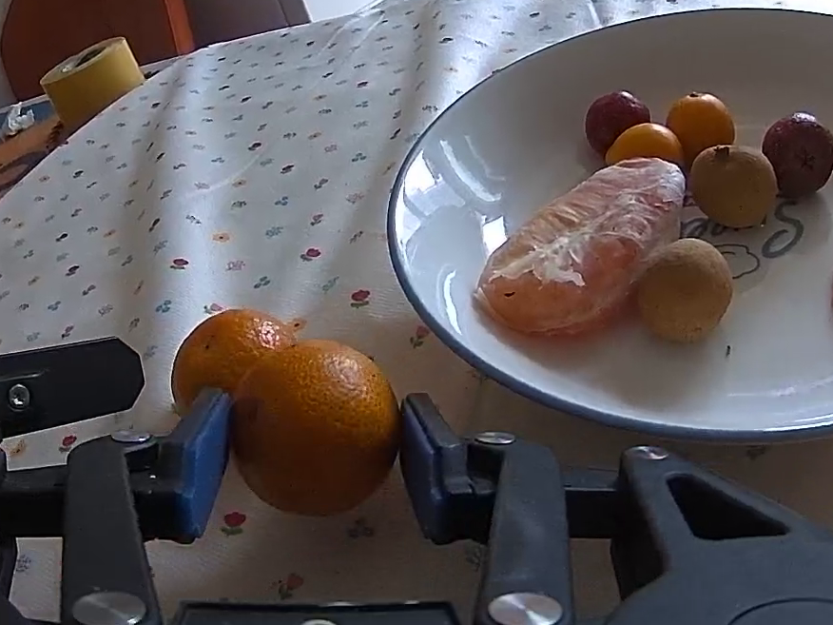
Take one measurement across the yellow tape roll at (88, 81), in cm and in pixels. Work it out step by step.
Actual size ≈ 7.8 cm
Edge pixels: (53, 106), (132, 52)
Apparent size = √((132 − 53)² + (106 − 52)²) = 96 px
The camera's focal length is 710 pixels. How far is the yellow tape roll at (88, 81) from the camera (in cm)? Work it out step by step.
Distance = focal length × actual size / apparent size = 710 × 7.8 / 96 = 57.7 cm
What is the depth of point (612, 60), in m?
0.26
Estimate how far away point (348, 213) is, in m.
0.29
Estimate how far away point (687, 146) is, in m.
0.22
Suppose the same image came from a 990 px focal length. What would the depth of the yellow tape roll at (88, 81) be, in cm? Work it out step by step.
Distance = focal length × actual size / apparent size = 990 × 7.8 / 96 = 80.4 cm
